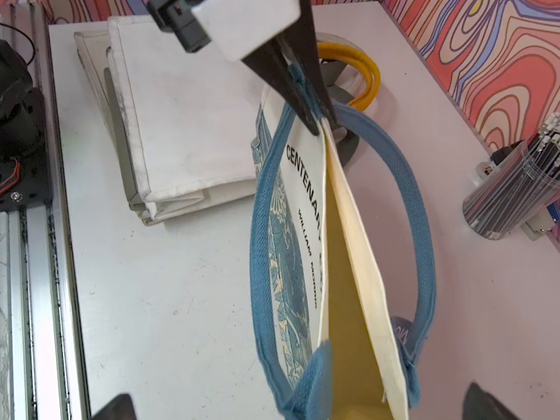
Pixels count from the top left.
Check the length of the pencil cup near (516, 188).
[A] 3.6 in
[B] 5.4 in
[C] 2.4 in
[B] 5.4 in
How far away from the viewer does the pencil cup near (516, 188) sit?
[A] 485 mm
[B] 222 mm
[A] 485 mm
